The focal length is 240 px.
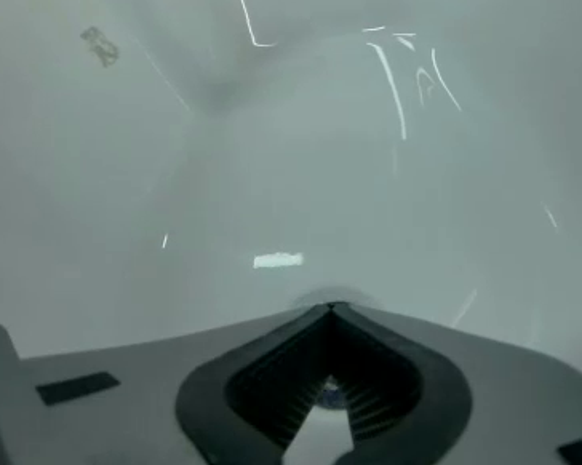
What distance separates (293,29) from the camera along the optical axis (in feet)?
1.55

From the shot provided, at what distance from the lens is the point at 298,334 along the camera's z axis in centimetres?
9.6

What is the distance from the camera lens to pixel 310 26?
46.3cm

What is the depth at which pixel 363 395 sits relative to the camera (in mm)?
94

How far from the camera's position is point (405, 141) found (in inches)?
11.38

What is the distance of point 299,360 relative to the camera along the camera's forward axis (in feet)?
0.32

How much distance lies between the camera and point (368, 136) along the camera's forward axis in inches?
12.02

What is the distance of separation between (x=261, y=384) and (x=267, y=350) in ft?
0.04

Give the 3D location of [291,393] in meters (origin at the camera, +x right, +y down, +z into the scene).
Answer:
(-0.002, 0.065, 0.093)

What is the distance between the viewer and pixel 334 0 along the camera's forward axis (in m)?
0.41

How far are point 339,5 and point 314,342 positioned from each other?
67.6 cm

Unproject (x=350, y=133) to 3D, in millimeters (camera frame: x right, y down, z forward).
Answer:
(82, -139, 313)

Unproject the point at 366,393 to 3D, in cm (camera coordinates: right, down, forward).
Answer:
(2.8, 6.8, 9.1)

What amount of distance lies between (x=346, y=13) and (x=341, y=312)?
0.65 m

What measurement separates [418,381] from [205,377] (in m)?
0.06

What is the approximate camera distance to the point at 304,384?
0.331 feet
